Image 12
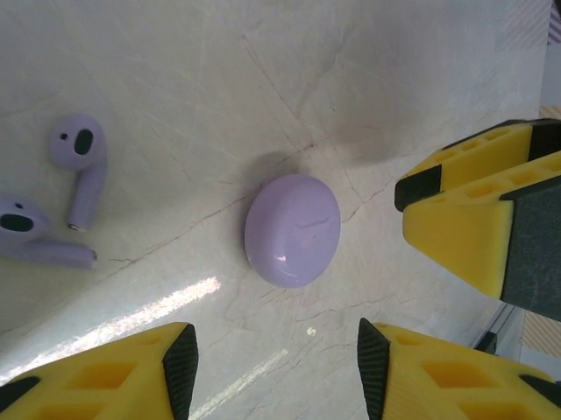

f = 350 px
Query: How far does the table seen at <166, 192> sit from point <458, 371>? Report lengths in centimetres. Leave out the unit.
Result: 9.8
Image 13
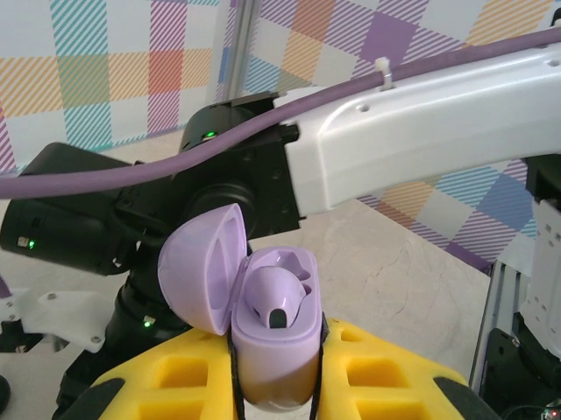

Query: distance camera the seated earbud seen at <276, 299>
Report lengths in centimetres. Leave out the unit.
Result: 7.0
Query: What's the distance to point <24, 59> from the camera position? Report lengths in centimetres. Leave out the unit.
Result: 50.4
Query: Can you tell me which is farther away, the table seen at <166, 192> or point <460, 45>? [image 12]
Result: point <460, 45>
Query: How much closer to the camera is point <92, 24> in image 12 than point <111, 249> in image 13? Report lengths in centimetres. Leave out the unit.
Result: 10.0
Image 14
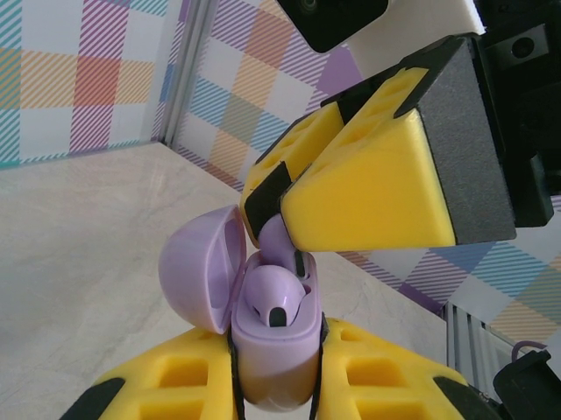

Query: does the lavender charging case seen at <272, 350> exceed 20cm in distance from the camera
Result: No
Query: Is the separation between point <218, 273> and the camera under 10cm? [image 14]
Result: Yes
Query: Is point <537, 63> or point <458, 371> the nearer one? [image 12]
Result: point <458, 371>
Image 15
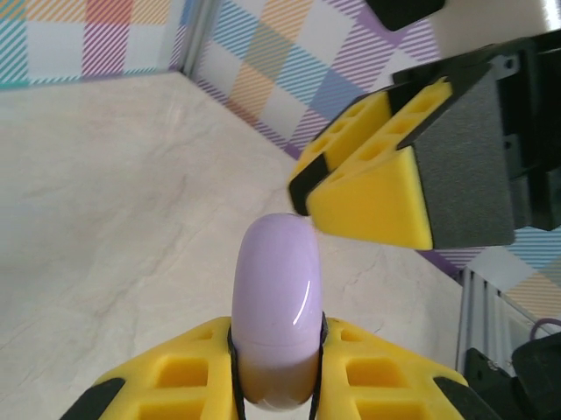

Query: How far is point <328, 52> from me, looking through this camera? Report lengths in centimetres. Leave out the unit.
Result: 64.6
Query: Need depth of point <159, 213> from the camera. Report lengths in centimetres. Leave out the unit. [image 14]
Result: 56.8
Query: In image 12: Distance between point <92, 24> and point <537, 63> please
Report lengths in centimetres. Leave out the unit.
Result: 53.0
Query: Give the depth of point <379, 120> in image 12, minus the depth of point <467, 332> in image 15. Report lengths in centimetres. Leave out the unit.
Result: -32.4
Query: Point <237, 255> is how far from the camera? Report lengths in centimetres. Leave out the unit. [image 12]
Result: 14.4
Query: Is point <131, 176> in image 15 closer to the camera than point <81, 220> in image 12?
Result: No
